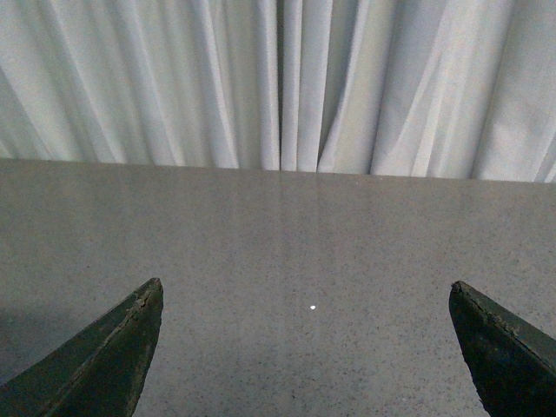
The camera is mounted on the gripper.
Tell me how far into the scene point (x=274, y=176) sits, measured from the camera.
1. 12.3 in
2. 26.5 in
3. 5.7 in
2
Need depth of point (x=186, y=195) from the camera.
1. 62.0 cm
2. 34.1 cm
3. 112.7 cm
1
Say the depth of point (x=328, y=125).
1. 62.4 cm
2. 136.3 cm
1
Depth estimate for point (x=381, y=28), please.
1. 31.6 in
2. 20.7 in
2
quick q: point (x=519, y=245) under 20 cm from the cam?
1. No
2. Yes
1
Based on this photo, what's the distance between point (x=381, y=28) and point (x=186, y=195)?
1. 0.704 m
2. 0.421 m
2
